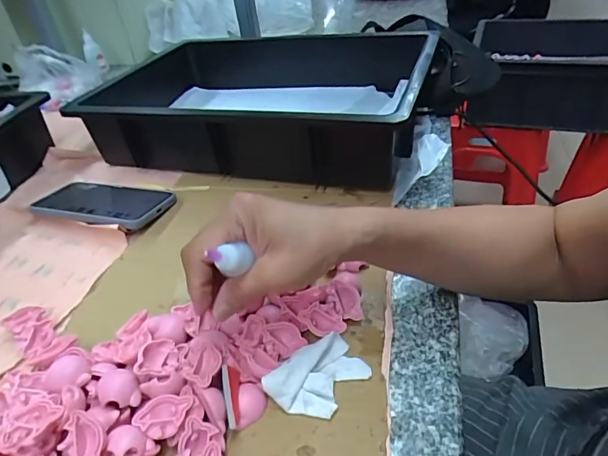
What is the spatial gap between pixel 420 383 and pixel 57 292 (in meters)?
0.353

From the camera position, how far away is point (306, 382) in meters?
0.313

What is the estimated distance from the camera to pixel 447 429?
29.3 centimetres

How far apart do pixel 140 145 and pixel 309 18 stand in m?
0.685

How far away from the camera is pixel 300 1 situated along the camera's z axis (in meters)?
1.071

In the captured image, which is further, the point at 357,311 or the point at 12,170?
the point at 12,170

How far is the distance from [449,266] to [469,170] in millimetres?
1451

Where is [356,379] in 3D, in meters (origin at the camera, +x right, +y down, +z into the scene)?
(0.040, 0.113, 0.323)

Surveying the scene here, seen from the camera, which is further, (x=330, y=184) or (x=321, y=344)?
(x=330, y=184)

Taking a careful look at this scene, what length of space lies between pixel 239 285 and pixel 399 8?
1.249 m

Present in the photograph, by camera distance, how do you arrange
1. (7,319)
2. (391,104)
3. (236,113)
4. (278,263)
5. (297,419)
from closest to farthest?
(278,263) < (297,419) < (7,319) < (236,113) < (391,104)

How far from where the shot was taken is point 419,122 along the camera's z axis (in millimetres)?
645

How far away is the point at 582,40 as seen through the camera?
4.253 ft

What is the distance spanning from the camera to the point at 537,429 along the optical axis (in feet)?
1.254

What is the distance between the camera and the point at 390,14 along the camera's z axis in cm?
125.3

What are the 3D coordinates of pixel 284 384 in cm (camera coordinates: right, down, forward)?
(-1.4, 11.1, 30.7)

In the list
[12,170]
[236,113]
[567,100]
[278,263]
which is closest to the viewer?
[278,263]

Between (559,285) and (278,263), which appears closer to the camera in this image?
(278,263)

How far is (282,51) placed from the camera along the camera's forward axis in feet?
2.395

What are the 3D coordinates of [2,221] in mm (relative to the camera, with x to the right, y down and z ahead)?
(-368, -8, 536)

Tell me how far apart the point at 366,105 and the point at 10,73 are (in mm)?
807

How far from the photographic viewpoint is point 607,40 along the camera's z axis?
4.223 ft

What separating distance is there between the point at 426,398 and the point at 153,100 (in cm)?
58.4
